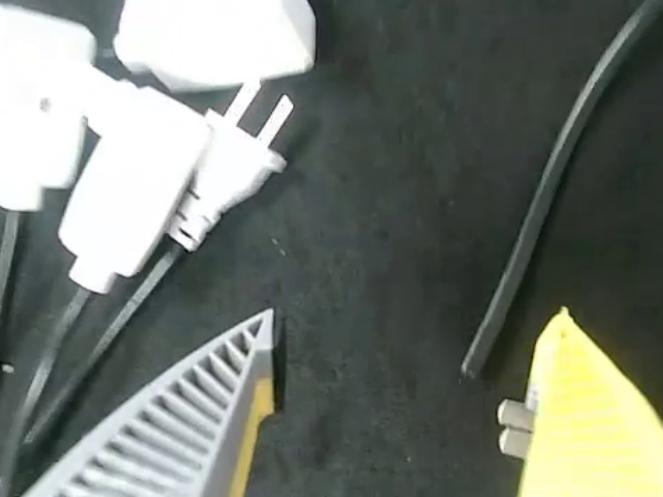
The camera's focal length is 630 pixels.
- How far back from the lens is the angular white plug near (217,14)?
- 6.8 in.
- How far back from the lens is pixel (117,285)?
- 7.9 in.
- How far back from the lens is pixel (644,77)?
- 6.8 in.
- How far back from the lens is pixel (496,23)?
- 7.3 in.
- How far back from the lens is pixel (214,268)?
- 7.6 in.
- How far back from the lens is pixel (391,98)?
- 7.4 in.
